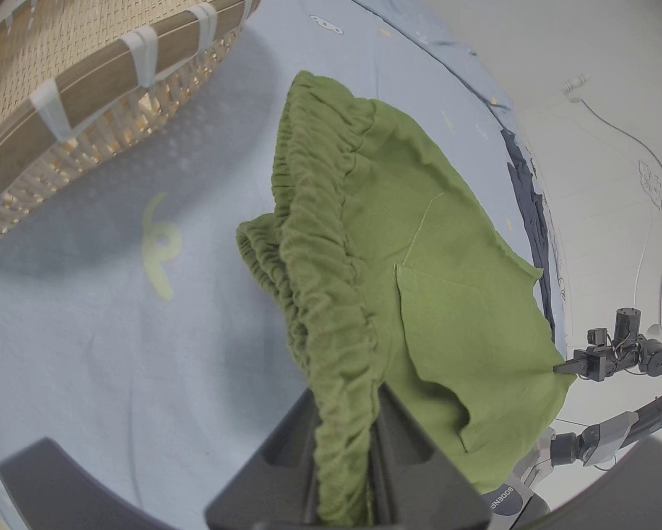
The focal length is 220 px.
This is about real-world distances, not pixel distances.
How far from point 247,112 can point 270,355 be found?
158 millimetres

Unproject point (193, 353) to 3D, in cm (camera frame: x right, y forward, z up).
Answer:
(-6.8, 9.2, -4.3)

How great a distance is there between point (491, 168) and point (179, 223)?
531 mm

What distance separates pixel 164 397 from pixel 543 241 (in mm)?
901

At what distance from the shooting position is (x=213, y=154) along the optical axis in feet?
0.374

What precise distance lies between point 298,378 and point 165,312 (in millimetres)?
78

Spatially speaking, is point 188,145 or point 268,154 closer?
point 188,145

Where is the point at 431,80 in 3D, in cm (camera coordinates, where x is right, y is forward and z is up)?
(19.3, 32.4, 36.9)

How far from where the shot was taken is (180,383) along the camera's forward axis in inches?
3.36

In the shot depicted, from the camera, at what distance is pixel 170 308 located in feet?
0.300

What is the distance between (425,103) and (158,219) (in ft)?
1.219

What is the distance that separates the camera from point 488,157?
37.7 centimetres

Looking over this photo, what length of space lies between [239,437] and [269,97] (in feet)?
0.734

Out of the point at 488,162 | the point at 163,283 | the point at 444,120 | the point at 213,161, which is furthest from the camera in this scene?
the point at 488,162

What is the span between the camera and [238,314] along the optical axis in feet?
0.351

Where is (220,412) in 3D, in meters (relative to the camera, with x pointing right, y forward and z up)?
(-0.058, 0.090, -0.074)

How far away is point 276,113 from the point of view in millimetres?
140

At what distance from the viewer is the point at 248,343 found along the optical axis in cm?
10.6

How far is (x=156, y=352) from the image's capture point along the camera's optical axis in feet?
0.273

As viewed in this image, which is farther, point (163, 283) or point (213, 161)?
point (213, 161)

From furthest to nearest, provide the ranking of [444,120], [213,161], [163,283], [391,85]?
[444,120] → [391,85] → [213,161] → [163,283]

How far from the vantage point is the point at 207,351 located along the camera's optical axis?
0.313ft

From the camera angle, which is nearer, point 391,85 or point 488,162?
point 391,85
